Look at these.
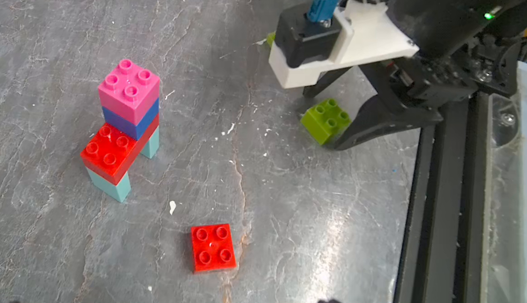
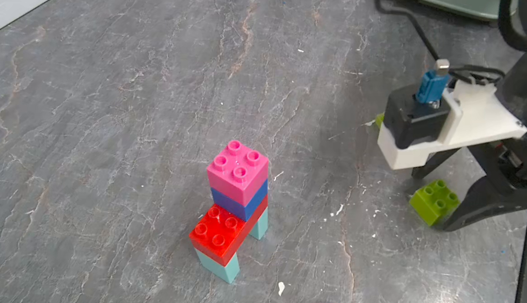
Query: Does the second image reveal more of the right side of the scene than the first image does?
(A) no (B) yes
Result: A
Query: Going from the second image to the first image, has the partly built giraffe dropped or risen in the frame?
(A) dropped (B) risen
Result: B
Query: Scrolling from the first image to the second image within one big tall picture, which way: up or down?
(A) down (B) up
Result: B
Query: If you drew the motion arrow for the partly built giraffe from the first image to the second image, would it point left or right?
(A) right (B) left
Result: A
